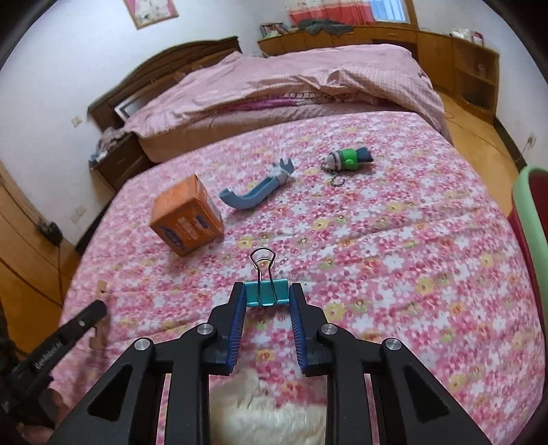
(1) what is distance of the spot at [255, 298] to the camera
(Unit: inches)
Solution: 4.8 in.
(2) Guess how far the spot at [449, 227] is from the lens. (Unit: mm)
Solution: 115 mm.
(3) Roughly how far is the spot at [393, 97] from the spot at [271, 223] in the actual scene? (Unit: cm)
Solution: 53.6 cm.
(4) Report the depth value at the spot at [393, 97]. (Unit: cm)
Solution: 40.2 cm.
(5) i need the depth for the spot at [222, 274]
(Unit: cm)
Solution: 15.5 cm.
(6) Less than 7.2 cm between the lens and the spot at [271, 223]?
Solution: No.
